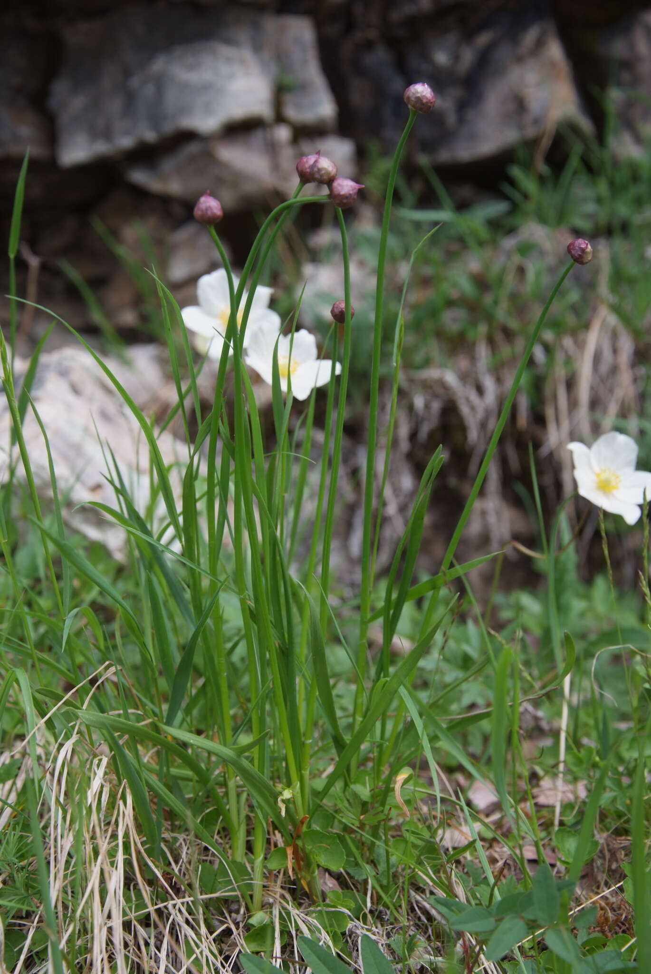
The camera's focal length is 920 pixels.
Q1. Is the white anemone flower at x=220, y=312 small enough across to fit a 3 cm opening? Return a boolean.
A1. False

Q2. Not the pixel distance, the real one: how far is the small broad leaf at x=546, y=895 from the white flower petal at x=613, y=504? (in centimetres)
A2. Roughly 22.7 cm in a straight line.

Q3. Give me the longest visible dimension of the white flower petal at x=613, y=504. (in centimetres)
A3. It measures roughly 3.6 cm.

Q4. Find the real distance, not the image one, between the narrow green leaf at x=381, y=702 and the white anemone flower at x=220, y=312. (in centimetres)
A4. ~24.7 cm

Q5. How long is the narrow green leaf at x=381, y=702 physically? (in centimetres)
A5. About 11.3 cm.

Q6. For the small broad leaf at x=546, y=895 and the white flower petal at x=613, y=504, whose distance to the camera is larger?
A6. It's the white flower petal.

